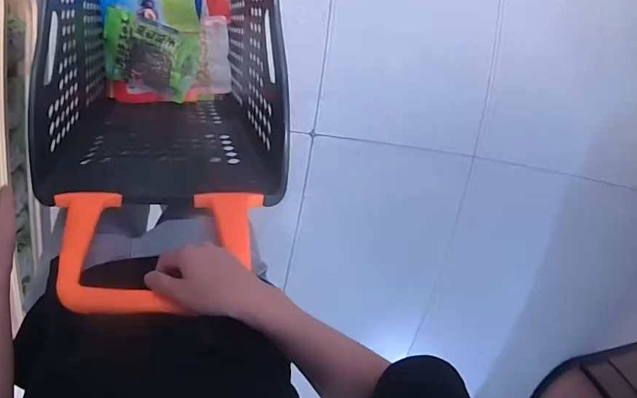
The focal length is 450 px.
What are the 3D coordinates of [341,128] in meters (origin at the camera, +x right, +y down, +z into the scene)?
(0.075, -0.212, 1.374)

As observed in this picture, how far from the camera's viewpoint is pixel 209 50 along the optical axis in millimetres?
978

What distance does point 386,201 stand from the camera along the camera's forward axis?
60.48 inches

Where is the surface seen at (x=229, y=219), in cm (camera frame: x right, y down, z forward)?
(-12.1, 2.8, 61.2)

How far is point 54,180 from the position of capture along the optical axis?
0.608 meters

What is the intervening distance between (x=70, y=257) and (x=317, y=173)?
3.215 ft

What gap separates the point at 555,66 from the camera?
1599 millimetres

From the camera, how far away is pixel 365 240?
5.193 feet

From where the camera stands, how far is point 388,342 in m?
1.832

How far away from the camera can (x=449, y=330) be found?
1.911 meters

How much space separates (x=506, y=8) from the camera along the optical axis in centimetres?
142.0

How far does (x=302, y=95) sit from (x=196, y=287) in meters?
0.935

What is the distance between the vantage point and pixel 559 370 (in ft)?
8.231

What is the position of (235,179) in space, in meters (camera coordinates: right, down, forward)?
(-0.142, -0.033, 0.770)
